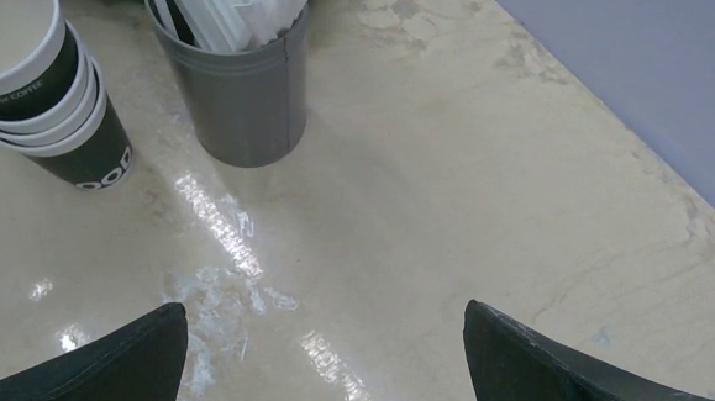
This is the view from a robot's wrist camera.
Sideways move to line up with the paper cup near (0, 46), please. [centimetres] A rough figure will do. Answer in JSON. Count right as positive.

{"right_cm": -20}

